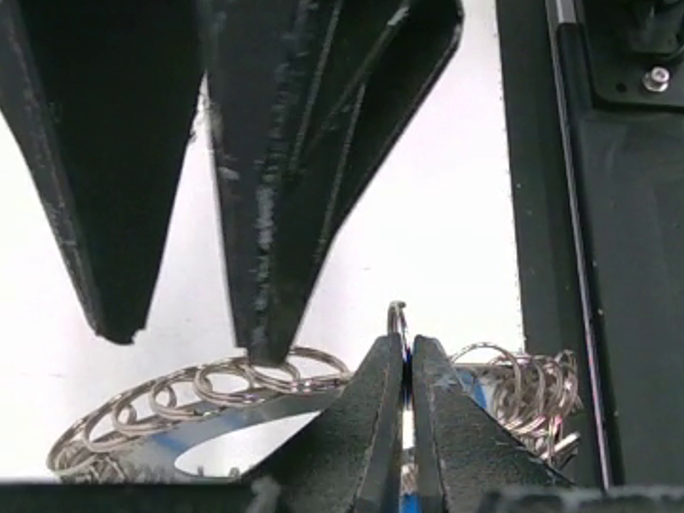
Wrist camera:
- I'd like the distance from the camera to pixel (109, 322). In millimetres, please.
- 146 mm
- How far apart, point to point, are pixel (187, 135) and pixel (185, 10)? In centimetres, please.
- 2.5 cm
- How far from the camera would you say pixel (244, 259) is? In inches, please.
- 5.0 in
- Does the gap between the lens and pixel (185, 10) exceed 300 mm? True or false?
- false
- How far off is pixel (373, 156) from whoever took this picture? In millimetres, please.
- 148 mm
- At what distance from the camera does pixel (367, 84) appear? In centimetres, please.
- 14.6 cm
